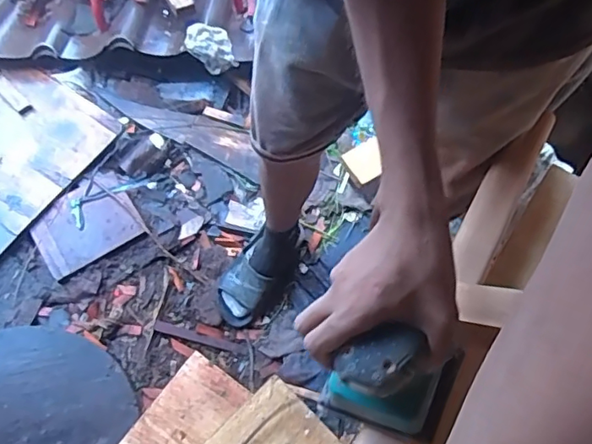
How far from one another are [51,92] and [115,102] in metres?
0.15

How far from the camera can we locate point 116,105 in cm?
142.9

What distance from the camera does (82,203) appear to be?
1275 mm

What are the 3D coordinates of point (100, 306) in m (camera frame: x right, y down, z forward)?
(-0.434, 0.193, 1.201)

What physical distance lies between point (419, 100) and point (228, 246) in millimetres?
928

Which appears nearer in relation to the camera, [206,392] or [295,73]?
[295,73]

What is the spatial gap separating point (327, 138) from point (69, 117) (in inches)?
34.18

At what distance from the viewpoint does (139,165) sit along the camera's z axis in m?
1.34

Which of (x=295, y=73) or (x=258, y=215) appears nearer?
(x=295, y=73)

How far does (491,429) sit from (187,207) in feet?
3.90

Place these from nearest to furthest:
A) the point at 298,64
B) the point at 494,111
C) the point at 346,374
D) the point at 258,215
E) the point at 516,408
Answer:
the point at 516,408 < the point at 346,374 < the point at 494,111 < the point at 298,64 < the point at 258,215

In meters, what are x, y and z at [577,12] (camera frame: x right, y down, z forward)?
(0.235, -0.172, 0.468)

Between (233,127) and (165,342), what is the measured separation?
1.834 feet

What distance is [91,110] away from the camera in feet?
4.53

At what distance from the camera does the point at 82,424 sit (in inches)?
42.77

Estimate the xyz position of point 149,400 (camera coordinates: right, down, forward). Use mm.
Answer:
(-312, 385, 1130)

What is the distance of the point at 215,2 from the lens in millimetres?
1466

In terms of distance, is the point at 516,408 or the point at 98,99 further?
the point at 98,99

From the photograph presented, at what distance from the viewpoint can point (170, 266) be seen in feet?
4.07

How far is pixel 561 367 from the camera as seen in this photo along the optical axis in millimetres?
148

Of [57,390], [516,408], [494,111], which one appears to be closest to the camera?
[516,408]

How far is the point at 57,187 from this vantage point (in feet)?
4.19

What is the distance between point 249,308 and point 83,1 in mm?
945
